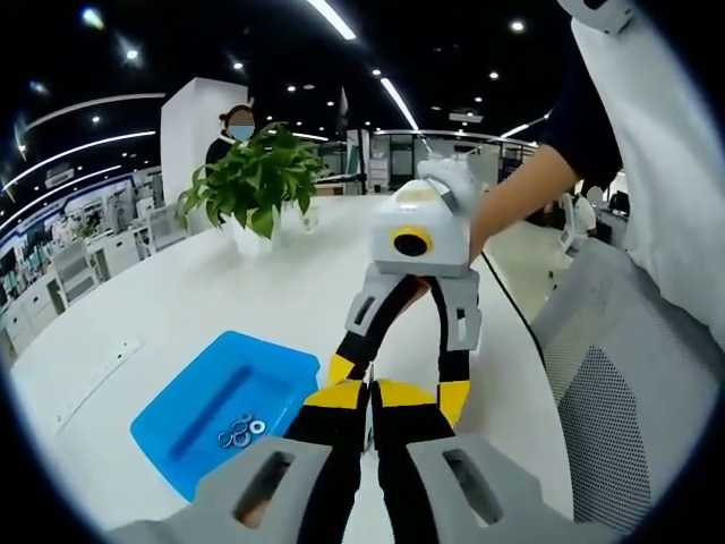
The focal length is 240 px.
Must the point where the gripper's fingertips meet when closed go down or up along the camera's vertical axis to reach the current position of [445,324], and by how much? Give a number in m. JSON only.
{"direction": "up", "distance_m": 0.021}

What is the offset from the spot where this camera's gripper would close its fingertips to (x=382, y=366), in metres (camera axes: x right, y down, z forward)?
(0.013, 0.046, 0.138)

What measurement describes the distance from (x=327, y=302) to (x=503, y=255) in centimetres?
310.8

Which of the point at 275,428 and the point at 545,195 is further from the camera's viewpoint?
the point at 545,195

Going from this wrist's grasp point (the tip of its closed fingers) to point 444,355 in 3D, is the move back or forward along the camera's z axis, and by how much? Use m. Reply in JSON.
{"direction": "forward", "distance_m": 0.039}

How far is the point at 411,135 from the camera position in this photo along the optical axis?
4.909 metres

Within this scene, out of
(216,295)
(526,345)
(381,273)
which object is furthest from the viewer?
(216,295)

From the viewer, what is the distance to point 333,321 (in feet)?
1.093

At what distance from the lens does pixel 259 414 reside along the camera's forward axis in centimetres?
18.5

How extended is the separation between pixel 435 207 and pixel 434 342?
0.196 meters

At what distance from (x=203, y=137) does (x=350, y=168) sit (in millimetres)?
2203

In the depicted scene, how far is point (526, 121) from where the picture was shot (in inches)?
151.32

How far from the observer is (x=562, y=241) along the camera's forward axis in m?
1.781

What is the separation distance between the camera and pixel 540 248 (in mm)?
3061

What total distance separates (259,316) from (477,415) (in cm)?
32.3

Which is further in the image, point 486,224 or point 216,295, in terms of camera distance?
point 216,295

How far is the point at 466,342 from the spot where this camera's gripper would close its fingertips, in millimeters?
78

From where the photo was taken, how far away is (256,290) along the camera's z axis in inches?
16.51

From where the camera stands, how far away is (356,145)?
5.785 ft

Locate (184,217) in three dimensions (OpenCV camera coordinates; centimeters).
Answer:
(-43.5, -13.3, 43.4)

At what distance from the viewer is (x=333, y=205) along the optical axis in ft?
4.260

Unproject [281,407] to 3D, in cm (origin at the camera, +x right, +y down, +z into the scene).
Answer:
(-8.4, 13.1, 19.7)

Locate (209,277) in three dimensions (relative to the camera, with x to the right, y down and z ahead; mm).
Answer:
(-377, 10, 481)

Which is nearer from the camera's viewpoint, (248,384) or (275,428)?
(275,428)

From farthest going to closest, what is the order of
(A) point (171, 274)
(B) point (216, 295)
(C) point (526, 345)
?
1. (A) point (171, 274)
2. (B) point (216, 295)
3. (C) point (526, 345)

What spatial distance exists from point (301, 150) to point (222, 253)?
0.390 metres

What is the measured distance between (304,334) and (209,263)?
1.497ft
